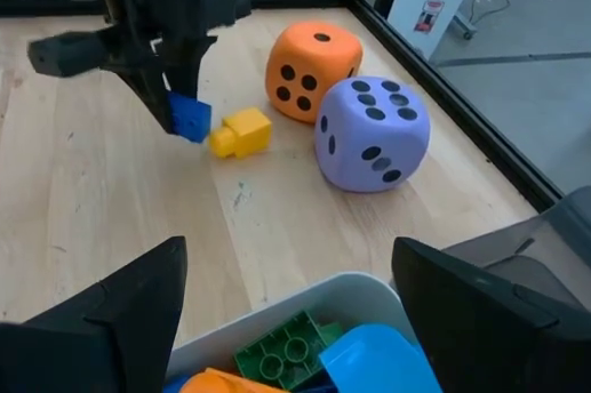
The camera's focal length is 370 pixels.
Getting the fingertips onto the small blue plastic block near (192,112) requires moving 7 centimetres to the left, 1 centimetre up and 23 centimetres forward.
In the gripper's camera frame, the direction toward the white bin near (352,299) is down.
The remaining forward travel before the fingers are even with the white bin near (352,299) is 8 centimetres.
The side offset from the fingertips to the white bin near (352,299) works out to 4 centimetres to the right.
